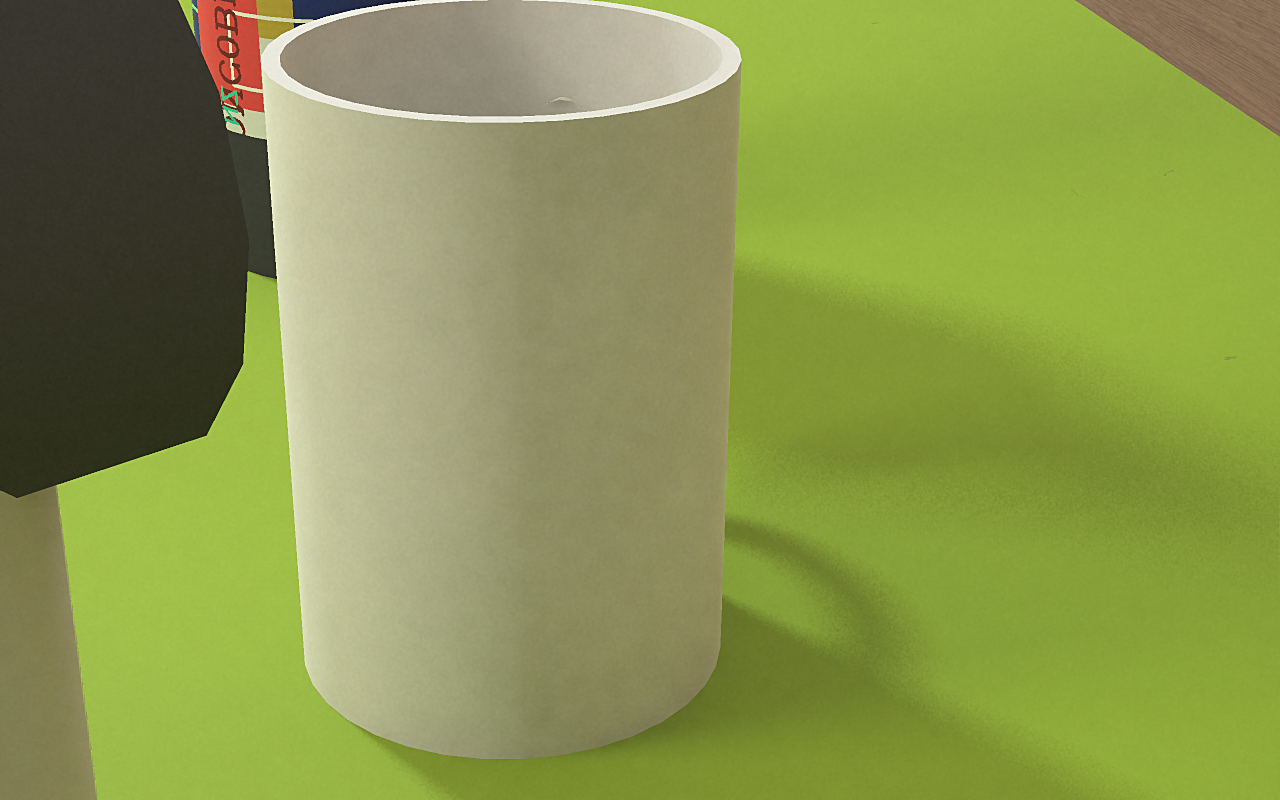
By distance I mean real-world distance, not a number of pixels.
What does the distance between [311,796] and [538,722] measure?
4.0 centimetres

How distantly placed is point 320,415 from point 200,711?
64mm

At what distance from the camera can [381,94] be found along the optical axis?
0.348 m

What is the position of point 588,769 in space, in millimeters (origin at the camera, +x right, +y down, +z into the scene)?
(-9, 63, 328)

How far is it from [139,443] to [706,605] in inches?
6.84

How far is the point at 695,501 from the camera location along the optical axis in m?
0.329

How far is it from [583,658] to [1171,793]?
0.333ft

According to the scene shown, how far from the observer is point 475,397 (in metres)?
0.301

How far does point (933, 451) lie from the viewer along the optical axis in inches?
17.28

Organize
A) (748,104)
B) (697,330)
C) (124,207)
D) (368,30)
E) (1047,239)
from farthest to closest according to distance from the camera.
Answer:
(748,104) > (1047,239) > (368,30) > (697,330) > (124,207)

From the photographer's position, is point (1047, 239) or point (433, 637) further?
point (1047, 239)

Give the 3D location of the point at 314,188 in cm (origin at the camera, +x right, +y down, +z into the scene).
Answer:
(-5.0, -3.3, 29.8)

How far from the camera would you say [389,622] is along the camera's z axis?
324 millimetres

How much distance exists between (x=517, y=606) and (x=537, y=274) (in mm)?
59

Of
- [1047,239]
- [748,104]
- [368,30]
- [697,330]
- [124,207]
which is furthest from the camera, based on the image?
[748,104]

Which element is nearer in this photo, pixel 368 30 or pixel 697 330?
pixel 697 330

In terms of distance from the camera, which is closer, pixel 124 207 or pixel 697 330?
pixel 124 207

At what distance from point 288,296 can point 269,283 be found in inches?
8.49

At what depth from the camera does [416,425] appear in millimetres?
305

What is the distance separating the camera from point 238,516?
16.02 inches

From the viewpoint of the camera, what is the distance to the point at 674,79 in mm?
342

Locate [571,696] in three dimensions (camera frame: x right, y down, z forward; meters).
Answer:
(-0.012, 0.050, 0.327)

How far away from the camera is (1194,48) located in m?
4.295
